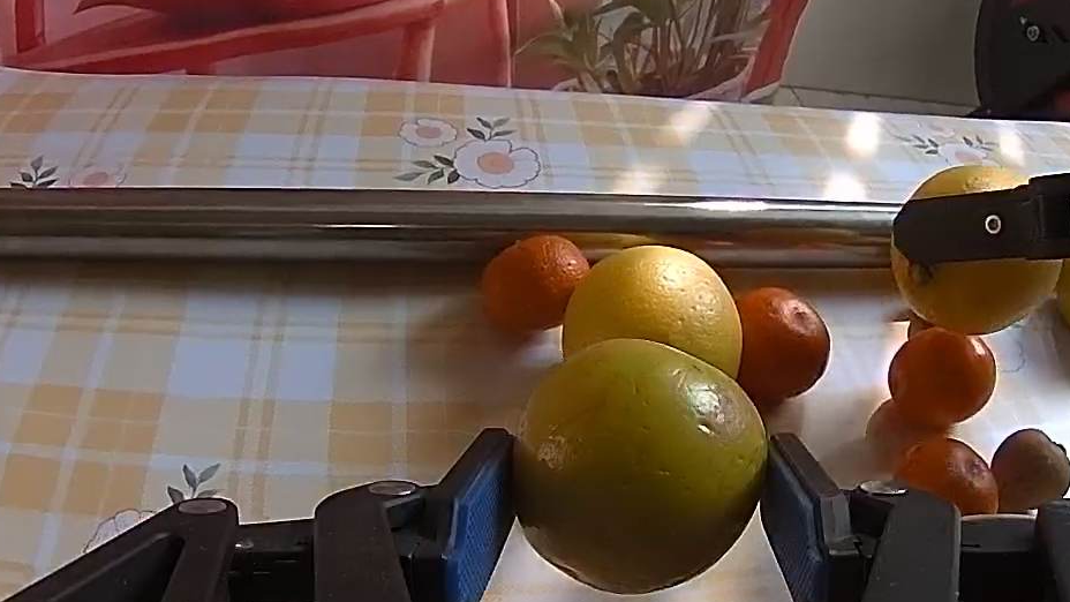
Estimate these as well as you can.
### If a function returns true when its first argument is nearer the camera, does `check(the lemon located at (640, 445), the yellow-green orange located at (665, 294))` return true?
Yes.

### If the yellow-green orange located at (665, 294) and the lemon were towed in a line straight toward the camera, would the yellow-green orange located at (665, 294) be in front?
No.

